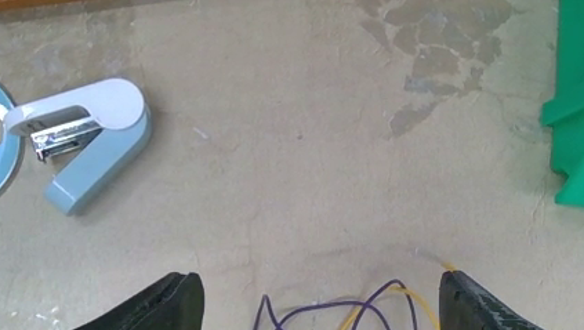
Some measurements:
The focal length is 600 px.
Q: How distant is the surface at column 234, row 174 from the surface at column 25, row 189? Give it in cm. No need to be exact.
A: About 10cm apart.
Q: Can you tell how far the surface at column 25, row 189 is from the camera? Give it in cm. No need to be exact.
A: 31cm.
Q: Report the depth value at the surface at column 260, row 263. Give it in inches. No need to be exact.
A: Estimated at 12in.
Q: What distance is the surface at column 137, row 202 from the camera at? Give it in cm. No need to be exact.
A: I'd estimate 32cm.
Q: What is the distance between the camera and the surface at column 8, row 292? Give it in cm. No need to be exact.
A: Maybe 30cm.
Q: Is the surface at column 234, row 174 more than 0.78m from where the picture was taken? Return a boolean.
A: False
